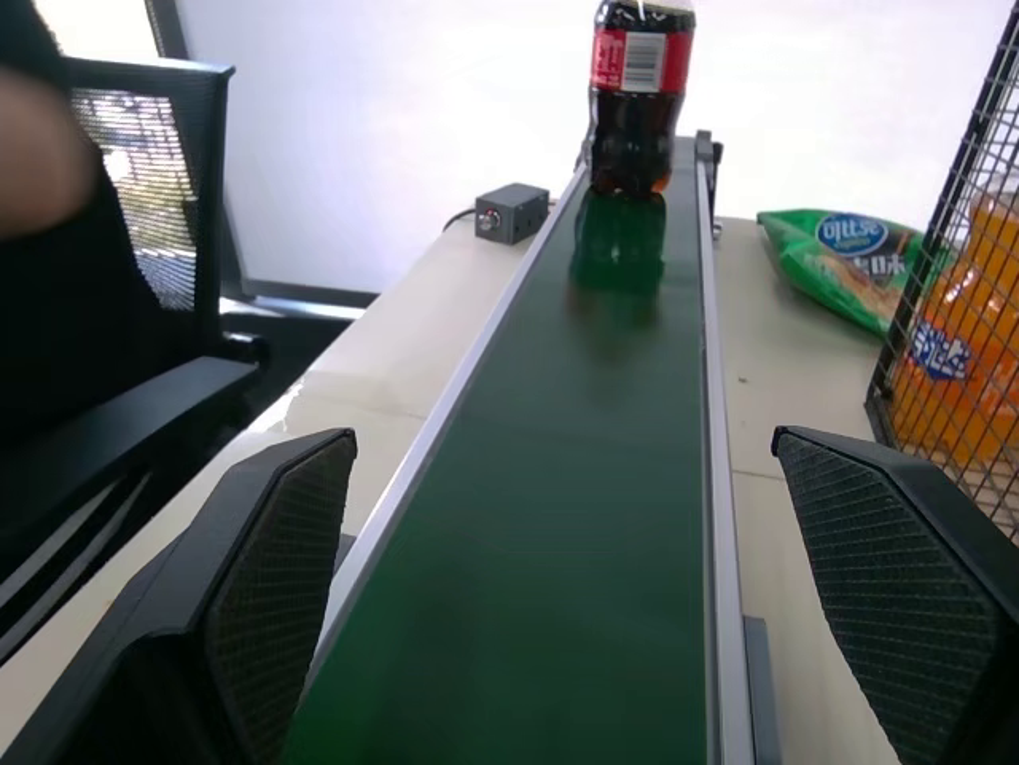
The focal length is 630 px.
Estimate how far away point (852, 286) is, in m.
0.418
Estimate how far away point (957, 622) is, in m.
0.062
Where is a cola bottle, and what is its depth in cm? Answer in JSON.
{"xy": [642, 39], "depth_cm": 34.4}
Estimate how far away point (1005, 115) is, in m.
0.268
